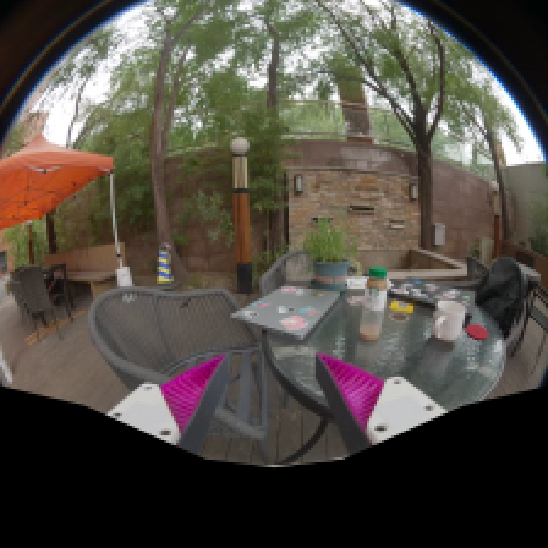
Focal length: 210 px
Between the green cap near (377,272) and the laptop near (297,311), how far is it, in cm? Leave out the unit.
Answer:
25.0
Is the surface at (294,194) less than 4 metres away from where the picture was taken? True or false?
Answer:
true
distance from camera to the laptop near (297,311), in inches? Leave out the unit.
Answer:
22.9
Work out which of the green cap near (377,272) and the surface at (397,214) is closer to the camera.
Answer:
green cap near (377,272)
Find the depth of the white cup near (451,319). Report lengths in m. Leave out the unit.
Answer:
0.352
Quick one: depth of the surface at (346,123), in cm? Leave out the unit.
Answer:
304.7
